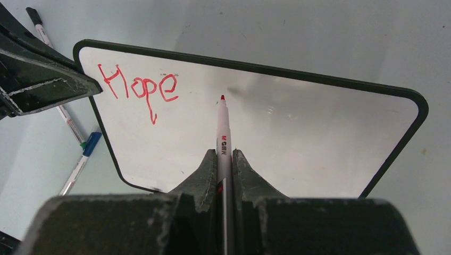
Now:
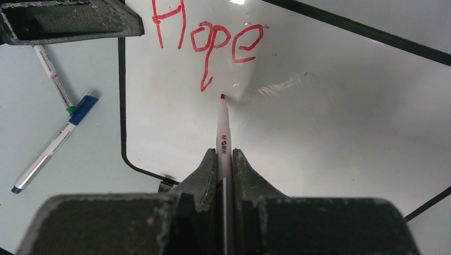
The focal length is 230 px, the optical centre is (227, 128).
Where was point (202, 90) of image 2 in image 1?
[153, 123]
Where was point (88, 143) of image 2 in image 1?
[98, 169]
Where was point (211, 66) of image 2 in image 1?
[152, 106]
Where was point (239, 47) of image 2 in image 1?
[164, 91]
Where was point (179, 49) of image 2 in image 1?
[128, 97]
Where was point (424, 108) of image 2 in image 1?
[316, 115]
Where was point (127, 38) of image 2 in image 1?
[94, 96]
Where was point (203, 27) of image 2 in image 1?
[137, 81]
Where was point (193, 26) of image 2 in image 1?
[131, 82]
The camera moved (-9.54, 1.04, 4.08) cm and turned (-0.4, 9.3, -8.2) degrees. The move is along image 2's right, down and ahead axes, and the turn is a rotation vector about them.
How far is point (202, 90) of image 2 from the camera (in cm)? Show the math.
Same point in image 1: (153, 123)
Lens distortion: small
With the camera's turn undone = (153, 123) rotated by (0.4, -9.3, 8.2) degrees = (111, 107)
Shift in x = 111 − 202 = -91 px
Pixels from centre = 111 − 227 = -116 px
Depth = (focal length × move right − pixels from centre × move ahead) / shift = (230 × (-9.54) − (-116) × 4.08) / (-91) = (-2194.2 − (-473.28)) / (-91) = -1720.92 / (-91) = 18.9 cm
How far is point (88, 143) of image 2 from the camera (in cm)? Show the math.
Same point in image 1: (98, 169)
Lens distortion: small
With the camera's turn undone = (98, 169) rotated by (0.4, -9.3, 8.2) degrees = (39, 148)
Shift in x = 39 − 88 = -49 px
Pixels from centre = 39 − 227 = -188 px
Depth = (focal length × move right − pixels from centre × move ahead) / shift = (230 × (-9.54) − (-188) × 4.08) / (-49) = (-2194.2 − (-767.04)) / (-49) = -1427.16 / (-49) = 29.1 cm
